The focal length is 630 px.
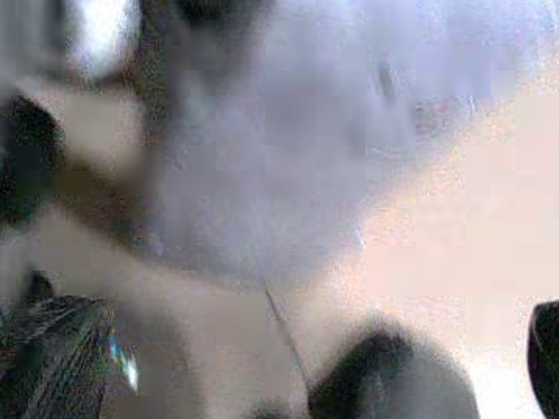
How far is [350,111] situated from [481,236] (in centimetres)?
40.9

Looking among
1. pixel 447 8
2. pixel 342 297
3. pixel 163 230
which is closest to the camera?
pixel 447 8

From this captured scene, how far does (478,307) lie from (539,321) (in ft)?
2.17

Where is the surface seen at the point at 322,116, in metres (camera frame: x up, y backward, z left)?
(0.057, -0.403, -0.026)

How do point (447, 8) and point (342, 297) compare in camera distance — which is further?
point (342, 297)

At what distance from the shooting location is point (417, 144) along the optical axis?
16.35 inches

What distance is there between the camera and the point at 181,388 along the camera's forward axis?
0.65 meters

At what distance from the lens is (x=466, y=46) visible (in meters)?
0.38

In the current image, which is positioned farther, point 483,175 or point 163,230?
point 483,175

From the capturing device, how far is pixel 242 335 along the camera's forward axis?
670 millimetres

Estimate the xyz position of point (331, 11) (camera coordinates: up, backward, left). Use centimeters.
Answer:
(10.8, -36.3, -2.8)

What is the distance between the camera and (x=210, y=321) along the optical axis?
66.8cm

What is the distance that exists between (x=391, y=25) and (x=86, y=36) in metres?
0.18

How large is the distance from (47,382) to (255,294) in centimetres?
61.3

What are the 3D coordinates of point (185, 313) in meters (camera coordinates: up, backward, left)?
(-0.111, -0.665, 0.102)

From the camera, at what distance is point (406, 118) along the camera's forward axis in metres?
0.40

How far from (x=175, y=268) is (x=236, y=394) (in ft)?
0.48

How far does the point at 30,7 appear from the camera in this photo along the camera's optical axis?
0.22 m

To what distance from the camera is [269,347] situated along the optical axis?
0.67m

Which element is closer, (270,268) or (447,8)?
(447,8)

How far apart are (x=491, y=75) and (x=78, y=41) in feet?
0.81

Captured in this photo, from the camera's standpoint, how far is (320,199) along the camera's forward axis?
0.47 meters

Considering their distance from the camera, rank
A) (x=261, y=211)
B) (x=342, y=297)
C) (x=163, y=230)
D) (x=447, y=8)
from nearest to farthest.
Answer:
1. (x=447, y=8)
2. (x=261, y=211)
3. (x=163, y=230)
4. (x=342, y=297)
